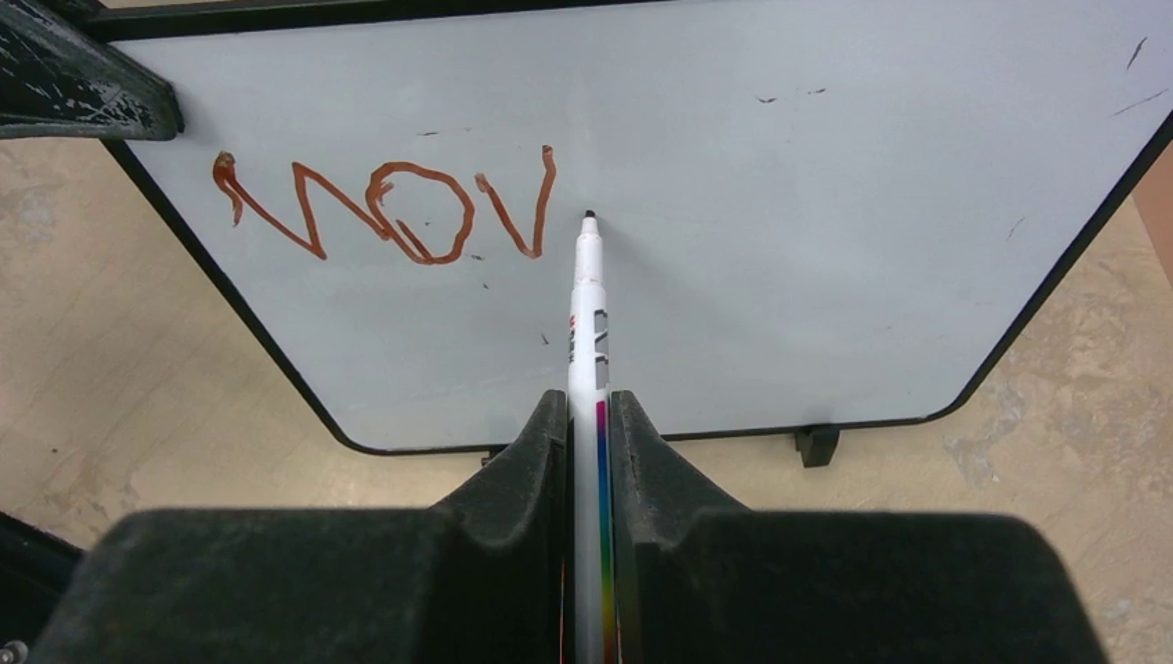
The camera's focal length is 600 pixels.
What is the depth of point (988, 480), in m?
0.320
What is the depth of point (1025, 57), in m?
0.160
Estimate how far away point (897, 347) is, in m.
0.254
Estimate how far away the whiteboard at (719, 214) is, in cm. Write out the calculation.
Real size ≈ 29.6 cm
Endpoints: (200, 245), (1109, 192)
Apparent size = √((1109 − 200)² + (245 − 192)²) = 911 px
Distance from the camera = focal length × real size ÷ apparent size = 600 × 29.6 ÷ 911 = 19.5 cm
